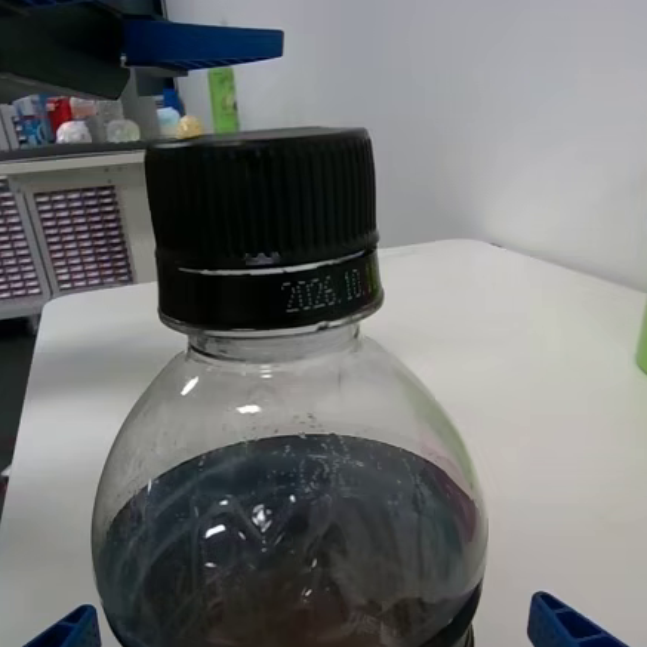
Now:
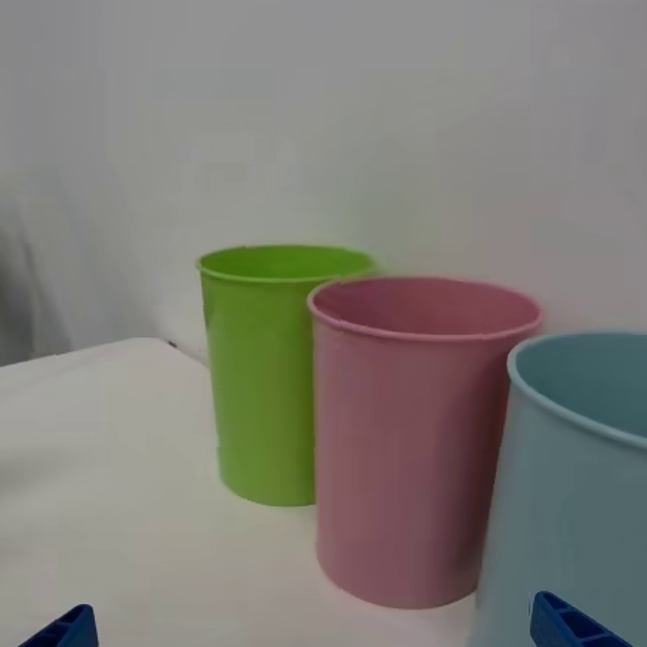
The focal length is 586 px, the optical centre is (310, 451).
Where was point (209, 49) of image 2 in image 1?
out of view
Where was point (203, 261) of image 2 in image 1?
out of view
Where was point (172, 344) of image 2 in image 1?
[497, 247]
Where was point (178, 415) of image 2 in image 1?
[542, 308]
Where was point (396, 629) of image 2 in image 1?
out of view
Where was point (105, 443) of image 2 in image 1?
[461, 329]
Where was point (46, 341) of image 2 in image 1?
hidden
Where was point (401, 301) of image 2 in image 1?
out of view
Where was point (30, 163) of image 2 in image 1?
[330, 69]
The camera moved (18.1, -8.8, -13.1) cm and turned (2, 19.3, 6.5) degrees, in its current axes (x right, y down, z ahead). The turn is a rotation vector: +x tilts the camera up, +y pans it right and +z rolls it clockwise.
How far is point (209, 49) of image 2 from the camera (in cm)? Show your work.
Match in image 1: out of view, so can't triangulate
Depth ~ 66.9 cm
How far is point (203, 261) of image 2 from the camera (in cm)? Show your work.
Match in image 1: out of view, so can't triangulate
Depth ~ 53.9 cm
